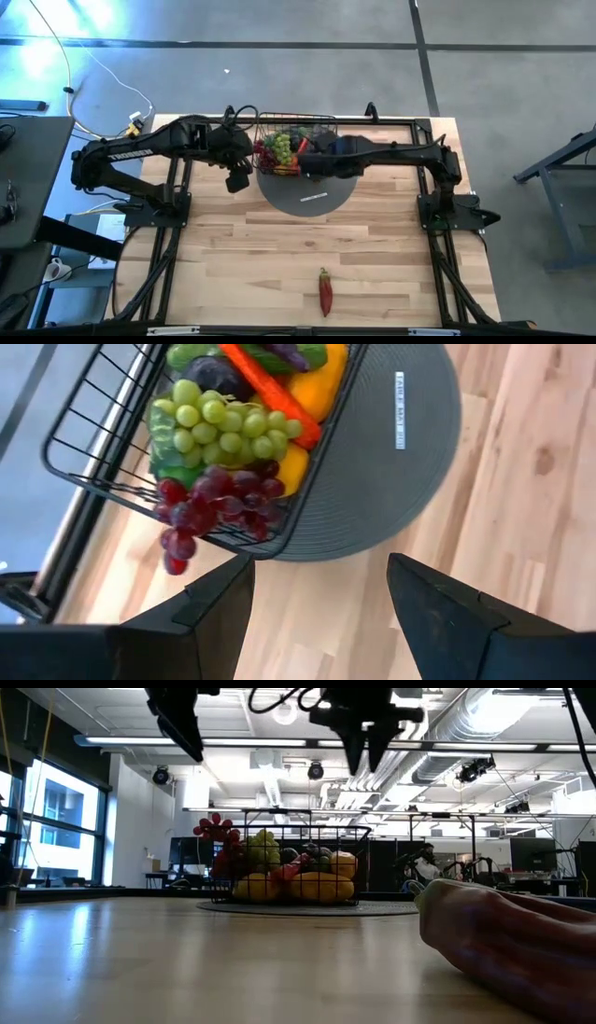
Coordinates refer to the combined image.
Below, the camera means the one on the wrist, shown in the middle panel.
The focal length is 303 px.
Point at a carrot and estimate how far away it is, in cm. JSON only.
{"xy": [270, 391], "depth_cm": 29.2}
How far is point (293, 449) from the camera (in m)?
0.307
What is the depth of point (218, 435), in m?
0.252
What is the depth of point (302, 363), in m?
0.273
